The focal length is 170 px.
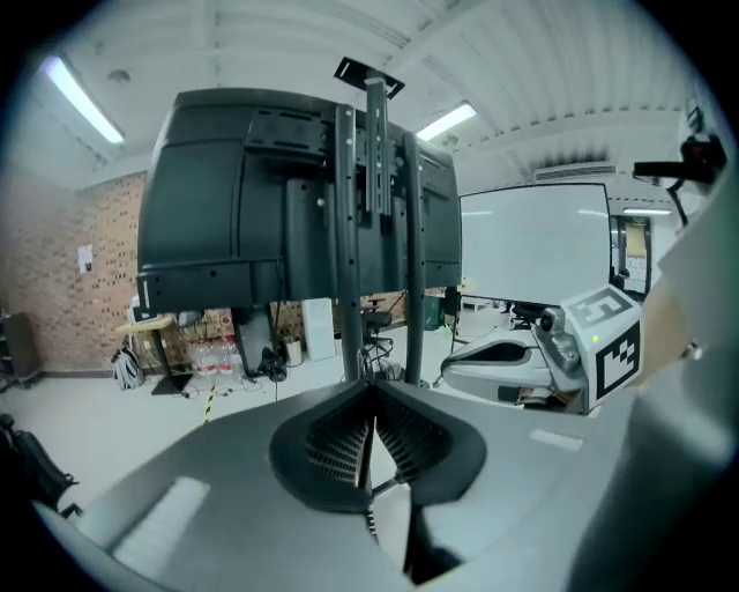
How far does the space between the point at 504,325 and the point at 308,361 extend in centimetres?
329.1

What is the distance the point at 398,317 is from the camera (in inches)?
117.81

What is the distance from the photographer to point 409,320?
49.4 cm

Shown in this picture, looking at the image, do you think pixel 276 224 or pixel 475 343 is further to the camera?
pixel 276 224

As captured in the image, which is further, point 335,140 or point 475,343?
point 335,140

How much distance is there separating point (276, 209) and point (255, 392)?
1666mm

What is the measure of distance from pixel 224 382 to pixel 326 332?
1.22 metres

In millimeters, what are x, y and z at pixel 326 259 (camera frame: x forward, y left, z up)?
(426, 99, 92)

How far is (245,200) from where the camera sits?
0.34 metres

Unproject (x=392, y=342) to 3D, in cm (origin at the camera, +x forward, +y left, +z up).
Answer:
(231.8, -36.1, -63.9)

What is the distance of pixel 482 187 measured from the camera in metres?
2.78

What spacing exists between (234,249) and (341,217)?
25.9 centimetres

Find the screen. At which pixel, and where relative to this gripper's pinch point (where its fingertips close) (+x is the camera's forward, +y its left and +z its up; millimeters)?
(243,208), offset (229, 301, 263)

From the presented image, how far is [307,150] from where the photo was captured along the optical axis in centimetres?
31.6

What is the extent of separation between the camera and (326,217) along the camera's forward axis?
1.350 ft

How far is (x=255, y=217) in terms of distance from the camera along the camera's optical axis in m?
0.36

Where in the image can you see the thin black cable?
(365,457)

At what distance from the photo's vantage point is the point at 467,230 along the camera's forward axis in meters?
1.29

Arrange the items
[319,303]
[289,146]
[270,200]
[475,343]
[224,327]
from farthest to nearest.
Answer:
[319,303] → [224,327] → [270,200] → [289,146] → [475,343]
